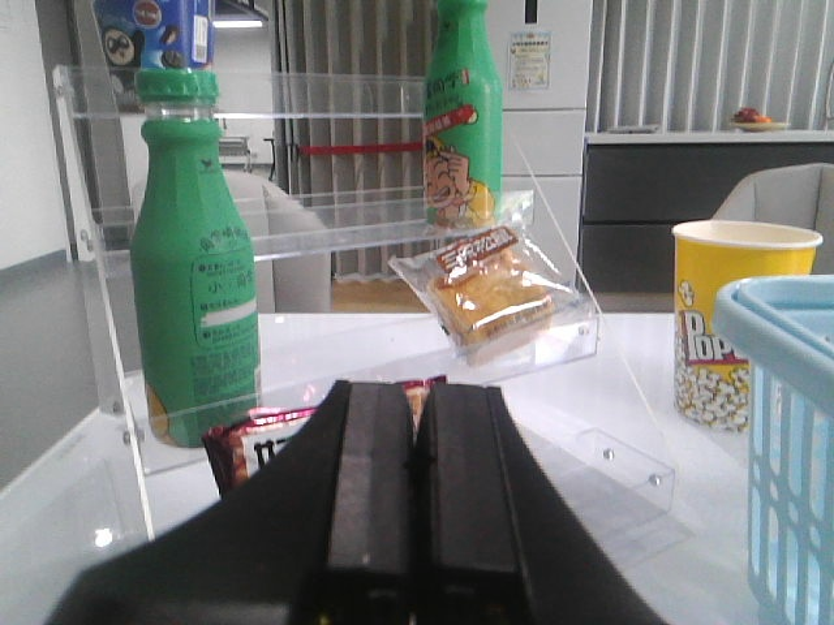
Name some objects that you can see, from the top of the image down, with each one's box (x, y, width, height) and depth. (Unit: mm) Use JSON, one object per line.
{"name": "green bottle", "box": [424, 0, 79, 228], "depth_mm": 505}
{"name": "green bottle", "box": [130, 69, 129, 378], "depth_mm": 338}
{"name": "beige chair", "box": [712, 163, 122, 110], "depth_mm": 1654}
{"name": "yellow popcorn bucket", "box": [672, 220, 150, 211], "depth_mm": 580}
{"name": "clear snack package", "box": [390, 225, 198, 138], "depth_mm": 468}
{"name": "blue plastic basket", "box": [713, 276, 121, 349], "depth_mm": 295}
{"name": "red snack package", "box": [202, 376, 244, 120], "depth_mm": 325}

